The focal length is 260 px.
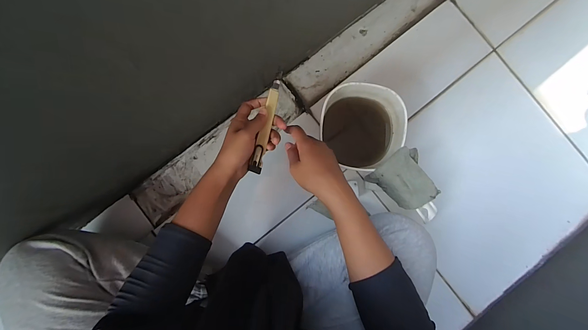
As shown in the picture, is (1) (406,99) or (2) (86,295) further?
(1) (406,99)

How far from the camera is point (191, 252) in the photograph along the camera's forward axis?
359mm

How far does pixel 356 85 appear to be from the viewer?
1.450ft

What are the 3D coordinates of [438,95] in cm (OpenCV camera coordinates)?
(30.2, -14.7, 55.6)

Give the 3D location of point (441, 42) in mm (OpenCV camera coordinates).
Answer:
(317, -263, 570)

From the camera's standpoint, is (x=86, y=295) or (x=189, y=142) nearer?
(x=86, y=295)

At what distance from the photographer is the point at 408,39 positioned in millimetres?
565

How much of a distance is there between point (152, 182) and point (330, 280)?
40.6cm

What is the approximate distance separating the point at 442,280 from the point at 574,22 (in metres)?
0.62

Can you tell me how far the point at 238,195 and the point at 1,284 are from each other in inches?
15.30

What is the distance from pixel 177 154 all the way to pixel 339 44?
0.42m

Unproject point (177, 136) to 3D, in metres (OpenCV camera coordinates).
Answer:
(-0.213, -0.052, 0.482)

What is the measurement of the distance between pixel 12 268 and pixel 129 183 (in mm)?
199

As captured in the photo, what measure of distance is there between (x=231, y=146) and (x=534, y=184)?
64.8 centimetres

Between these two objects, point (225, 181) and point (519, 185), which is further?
point (519, 185)

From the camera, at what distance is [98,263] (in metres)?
0.41

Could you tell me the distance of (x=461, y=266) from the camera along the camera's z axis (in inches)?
22.83

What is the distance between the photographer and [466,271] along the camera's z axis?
1.888ft

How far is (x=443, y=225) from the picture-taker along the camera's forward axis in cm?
60.9

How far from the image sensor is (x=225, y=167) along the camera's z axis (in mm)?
374

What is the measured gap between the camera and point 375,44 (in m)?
0.58
